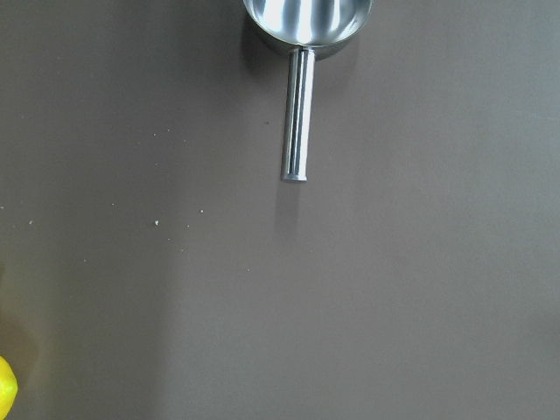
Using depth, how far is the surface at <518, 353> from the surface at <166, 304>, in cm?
31 cm
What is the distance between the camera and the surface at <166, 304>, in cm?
33 cm
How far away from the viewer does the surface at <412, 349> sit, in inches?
14 in
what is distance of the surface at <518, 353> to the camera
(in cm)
36 cm
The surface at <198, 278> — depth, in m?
0.33 m
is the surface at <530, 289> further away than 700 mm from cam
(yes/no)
no
